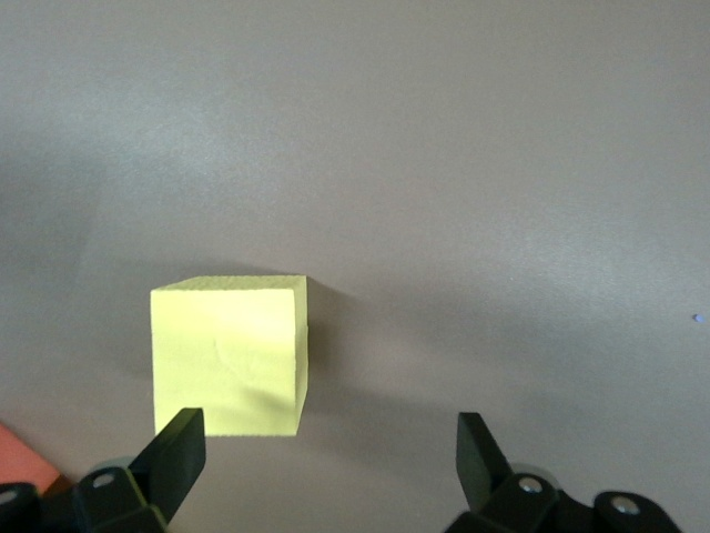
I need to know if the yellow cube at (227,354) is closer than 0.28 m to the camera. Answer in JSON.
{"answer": true}
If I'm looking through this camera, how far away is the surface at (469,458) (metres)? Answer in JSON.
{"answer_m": 0.133}
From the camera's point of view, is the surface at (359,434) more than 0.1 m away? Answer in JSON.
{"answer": true}
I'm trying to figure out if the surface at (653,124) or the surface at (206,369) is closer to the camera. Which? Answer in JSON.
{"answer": "surface at (206,369)"}
